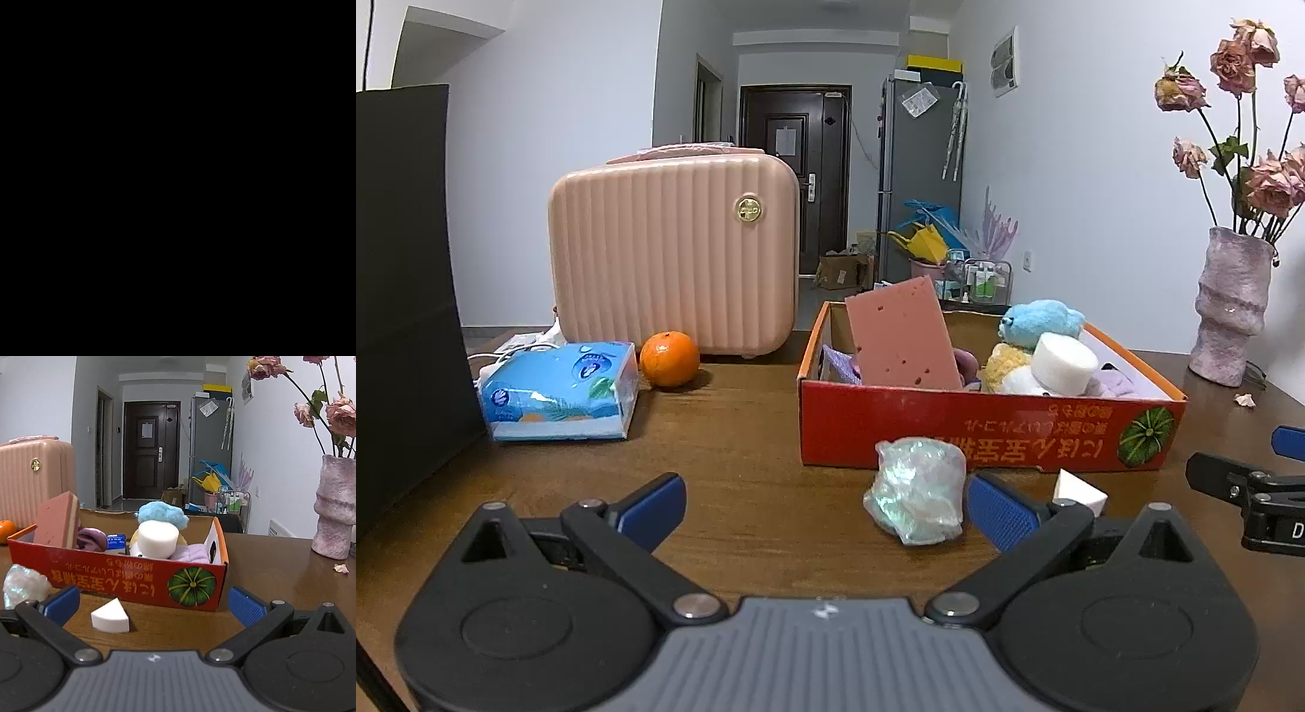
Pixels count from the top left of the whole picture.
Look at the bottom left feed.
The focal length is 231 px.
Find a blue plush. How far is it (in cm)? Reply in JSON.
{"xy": [162, 511], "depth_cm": 36.0}
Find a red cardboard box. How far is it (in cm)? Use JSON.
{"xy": [123, 573], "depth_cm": 28.4}
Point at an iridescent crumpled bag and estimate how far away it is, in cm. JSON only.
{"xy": [25, 585], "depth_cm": 23.9}
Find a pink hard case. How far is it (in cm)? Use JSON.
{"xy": [22, 483], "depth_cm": 48.7}
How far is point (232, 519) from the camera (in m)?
1.173
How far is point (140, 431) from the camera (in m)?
4.499
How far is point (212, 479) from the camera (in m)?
2.558
